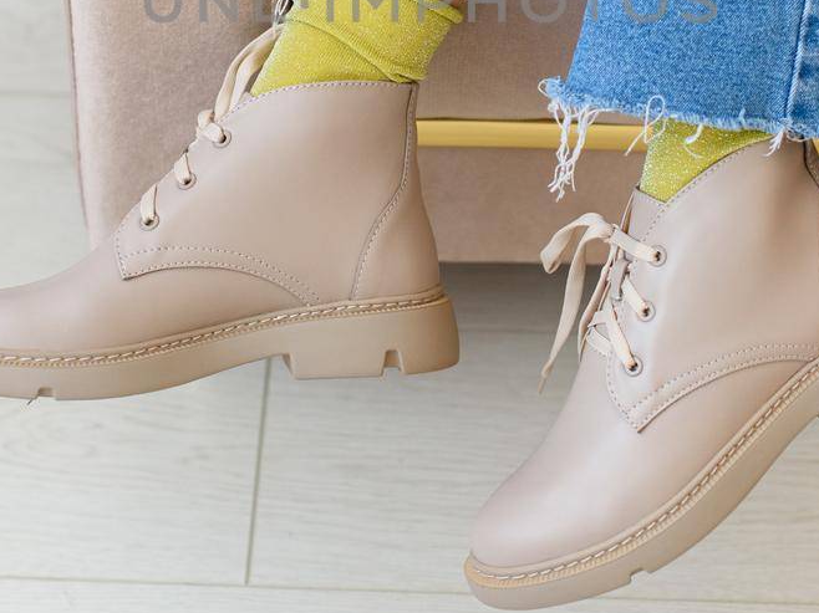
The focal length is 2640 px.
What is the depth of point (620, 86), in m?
1.221
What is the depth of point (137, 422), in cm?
149.6
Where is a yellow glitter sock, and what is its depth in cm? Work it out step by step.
Location: (356, 30)
Opposite edges: (269, 52), (458, 10)
Apparent span = sqrt((458 - 269)**2 + (52 - 10)**2) = 194 px
Real span ~ 9.5 cm
Distance from the camera = focal length * real span / apparent span = 2640 * 9.5 / 194 = 129.3 cm
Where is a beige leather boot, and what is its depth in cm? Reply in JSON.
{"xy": [232, 261], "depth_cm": 128.6}
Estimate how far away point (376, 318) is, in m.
1.313
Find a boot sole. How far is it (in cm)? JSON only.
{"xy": [212, 352], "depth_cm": 130.7}
